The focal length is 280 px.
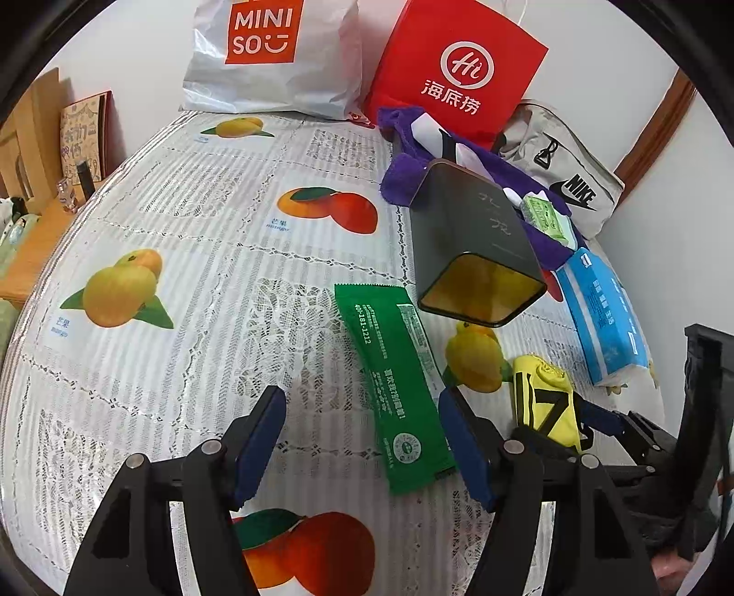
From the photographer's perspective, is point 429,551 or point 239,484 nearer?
point 239,484

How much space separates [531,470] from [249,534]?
120mm

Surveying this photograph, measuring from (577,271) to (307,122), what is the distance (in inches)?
15.33

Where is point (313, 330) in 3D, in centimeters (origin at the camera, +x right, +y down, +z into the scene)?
(-2.8, 0.7, 16.0)

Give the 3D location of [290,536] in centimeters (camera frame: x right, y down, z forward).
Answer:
(-3.4, 10.2, 9.9)

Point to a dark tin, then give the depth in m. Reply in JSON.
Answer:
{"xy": [472, 256], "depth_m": 0.148}

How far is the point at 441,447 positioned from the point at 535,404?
0.089 meters

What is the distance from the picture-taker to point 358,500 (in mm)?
118

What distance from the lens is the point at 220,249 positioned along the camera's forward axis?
0.550 feet

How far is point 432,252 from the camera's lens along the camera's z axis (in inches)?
7.12

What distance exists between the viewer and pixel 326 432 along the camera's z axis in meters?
0.132

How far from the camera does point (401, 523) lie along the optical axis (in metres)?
0.117

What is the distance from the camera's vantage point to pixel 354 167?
26.7 centimetres

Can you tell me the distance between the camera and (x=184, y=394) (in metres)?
0.117

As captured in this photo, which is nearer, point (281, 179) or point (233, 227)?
point (233, 227)

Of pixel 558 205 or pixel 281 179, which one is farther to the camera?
pixel 558 205

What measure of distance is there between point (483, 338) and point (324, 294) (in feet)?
0.401

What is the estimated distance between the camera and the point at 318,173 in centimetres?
24.3
